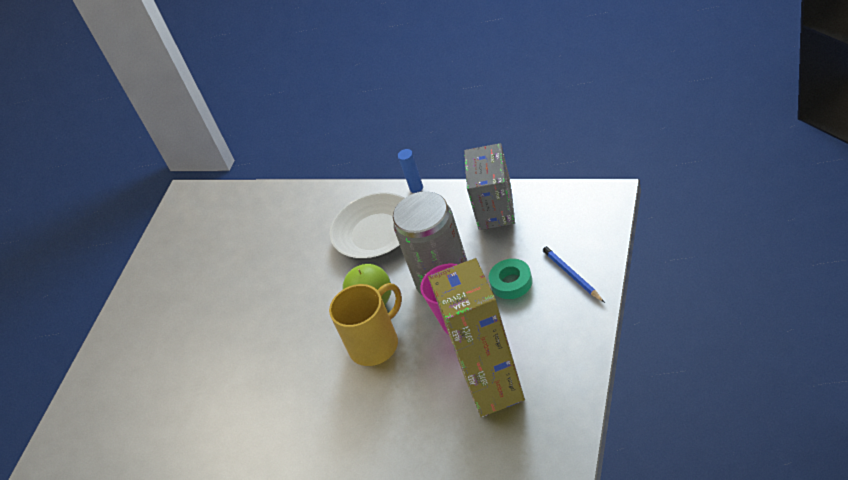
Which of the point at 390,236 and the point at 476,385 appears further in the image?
the point at 390,236

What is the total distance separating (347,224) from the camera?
1.69 m

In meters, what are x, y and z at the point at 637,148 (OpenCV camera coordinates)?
(0.559, -0.240, 2.676)

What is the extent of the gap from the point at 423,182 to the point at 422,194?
248 mm

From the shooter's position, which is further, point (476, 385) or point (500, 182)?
point (500, 182)

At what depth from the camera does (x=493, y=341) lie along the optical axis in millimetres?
1280

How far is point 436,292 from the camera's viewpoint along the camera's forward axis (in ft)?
4.13

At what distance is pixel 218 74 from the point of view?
337.7 cm

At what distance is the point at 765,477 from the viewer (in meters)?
1.98

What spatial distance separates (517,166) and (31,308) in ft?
4.56

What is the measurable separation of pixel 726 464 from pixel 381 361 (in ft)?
2.92

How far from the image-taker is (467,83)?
9.945ft

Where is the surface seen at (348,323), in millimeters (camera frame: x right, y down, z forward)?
(-111, 123, 1507)

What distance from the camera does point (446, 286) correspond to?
1.26 m

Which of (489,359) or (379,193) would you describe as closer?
(489,359)

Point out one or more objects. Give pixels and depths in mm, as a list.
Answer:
- box [489,186]: 1549 mm

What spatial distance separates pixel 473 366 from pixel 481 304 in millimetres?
112

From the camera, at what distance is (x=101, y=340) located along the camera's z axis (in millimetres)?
1652
